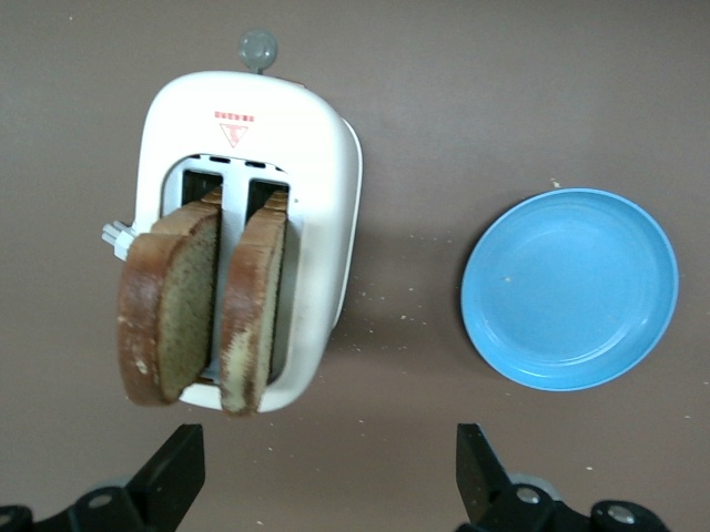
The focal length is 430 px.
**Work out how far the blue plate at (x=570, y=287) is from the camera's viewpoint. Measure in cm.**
41.8 centimeters

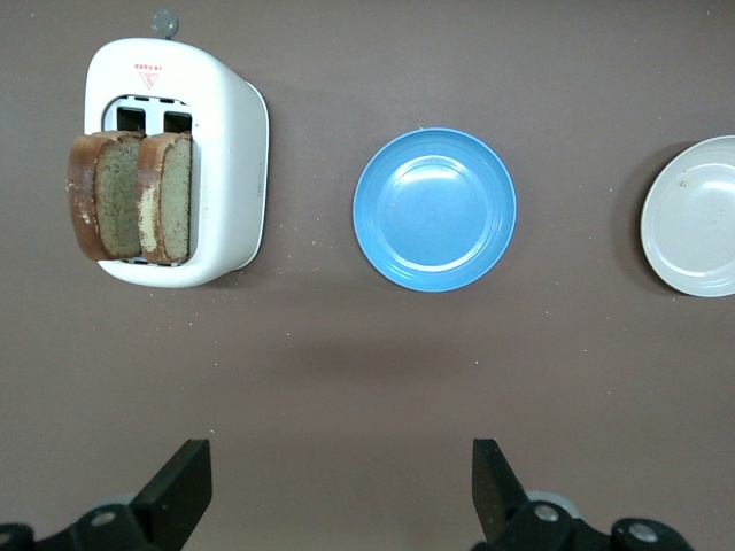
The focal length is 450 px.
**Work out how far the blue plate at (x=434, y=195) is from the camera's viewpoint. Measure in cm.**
55.3 centimeters

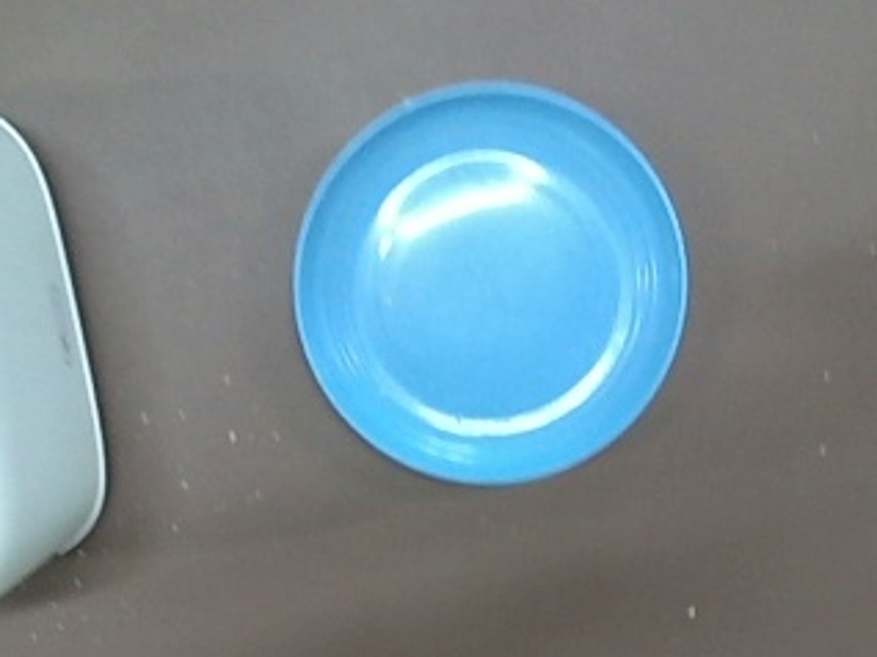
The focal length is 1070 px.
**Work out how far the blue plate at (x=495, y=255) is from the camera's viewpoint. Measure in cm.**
55.1 centimeters

